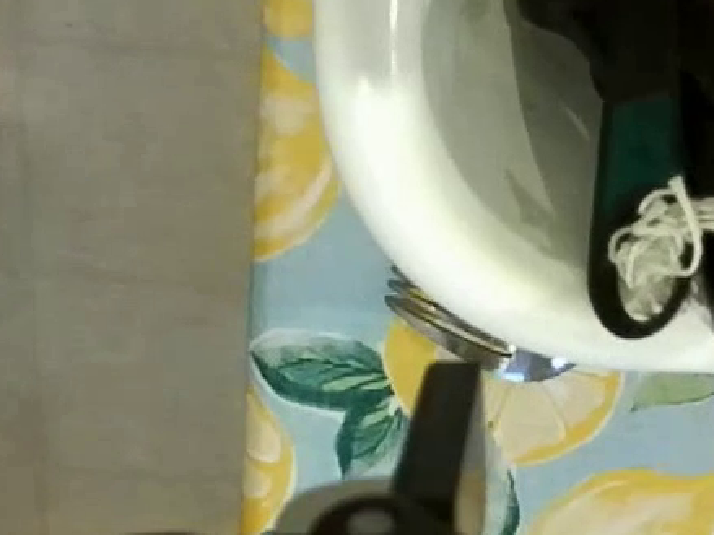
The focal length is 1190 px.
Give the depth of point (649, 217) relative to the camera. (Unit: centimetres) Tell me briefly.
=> Relative to the camera, point (649, 217) sits at a depth of 21.6 centimetres.
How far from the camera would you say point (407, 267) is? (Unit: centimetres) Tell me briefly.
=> The camera is separated from point (407, 267) by 23.6 centimetres.
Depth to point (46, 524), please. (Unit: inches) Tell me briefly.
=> Point (46, 524) sits 53.5 inches from the camera.
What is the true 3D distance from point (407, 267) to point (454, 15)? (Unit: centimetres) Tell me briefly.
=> Measured in 3D, the distance from point (407, 267) to point (454, 15) is 5.7 centimetres.
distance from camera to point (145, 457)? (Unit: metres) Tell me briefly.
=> Measured from the camera, point (145, 457) is 1.310 metres away.
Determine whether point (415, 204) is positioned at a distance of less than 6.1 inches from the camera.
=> no
